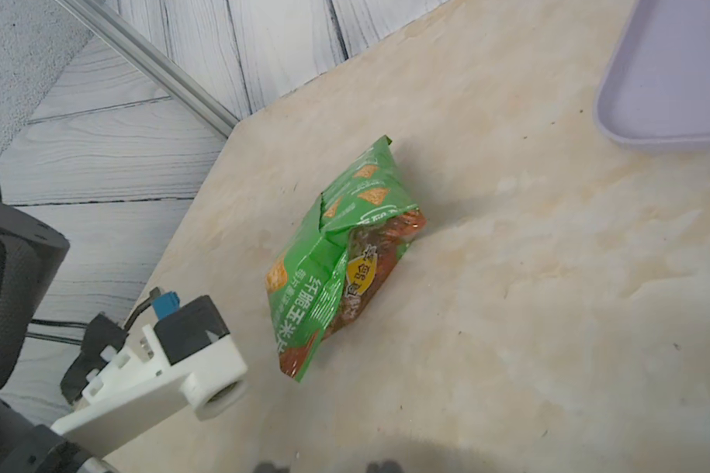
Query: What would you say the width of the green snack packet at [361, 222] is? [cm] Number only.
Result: 5.8
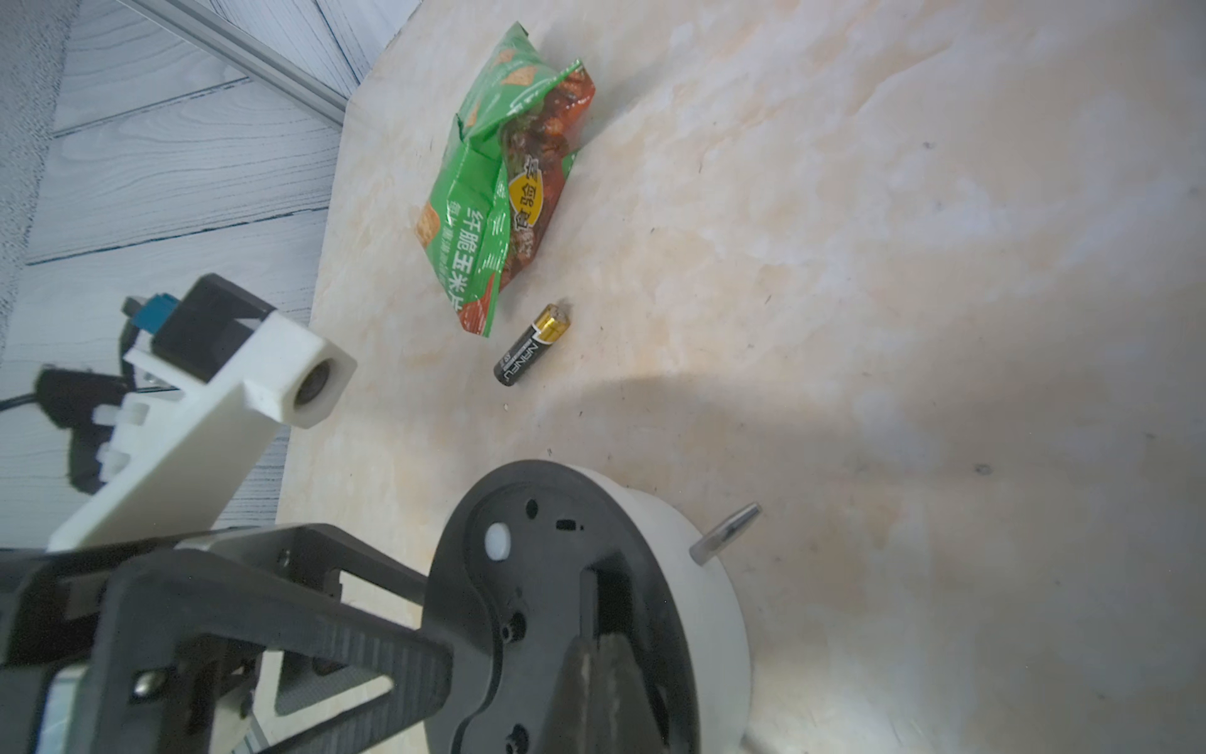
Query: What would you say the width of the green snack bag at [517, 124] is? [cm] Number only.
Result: 5.7
